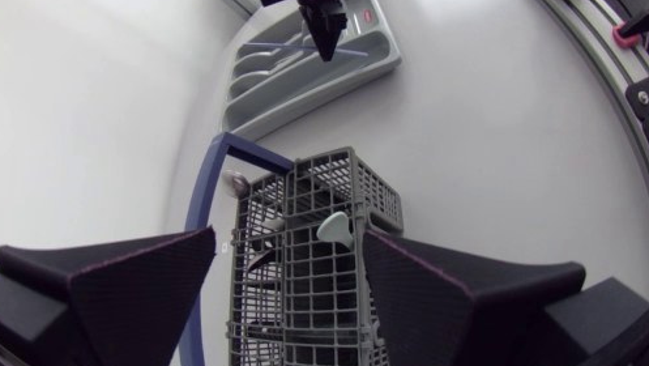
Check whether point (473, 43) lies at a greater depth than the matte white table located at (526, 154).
yes
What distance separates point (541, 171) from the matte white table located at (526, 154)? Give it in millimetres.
26
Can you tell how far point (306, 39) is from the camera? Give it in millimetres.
502
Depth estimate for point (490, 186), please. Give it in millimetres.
283
